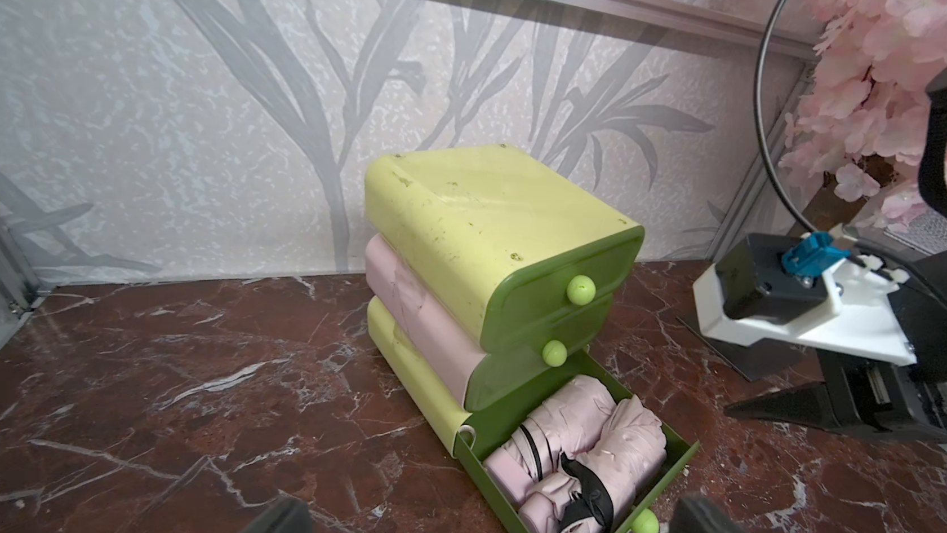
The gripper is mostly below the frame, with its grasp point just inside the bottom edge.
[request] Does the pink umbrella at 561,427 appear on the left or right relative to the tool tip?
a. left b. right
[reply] b
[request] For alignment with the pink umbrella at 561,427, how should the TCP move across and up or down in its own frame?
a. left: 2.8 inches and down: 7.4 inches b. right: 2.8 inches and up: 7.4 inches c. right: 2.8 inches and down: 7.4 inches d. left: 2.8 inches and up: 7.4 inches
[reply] c
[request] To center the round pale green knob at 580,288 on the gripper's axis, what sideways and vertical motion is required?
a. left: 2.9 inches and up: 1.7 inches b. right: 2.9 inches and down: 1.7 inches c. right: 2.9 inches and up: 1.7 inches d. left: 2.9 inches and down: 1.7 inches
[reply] b
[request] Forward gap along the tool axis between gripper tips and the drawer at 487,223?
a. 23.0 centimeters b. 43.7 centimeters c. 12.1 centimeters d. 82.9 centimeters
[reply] a
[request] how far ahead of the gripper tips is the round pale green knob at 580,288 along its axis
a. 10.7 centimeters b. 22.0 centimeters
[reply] b
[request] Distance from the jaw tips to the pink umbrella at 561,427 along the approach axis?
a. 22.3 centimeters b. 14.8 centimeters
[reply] a
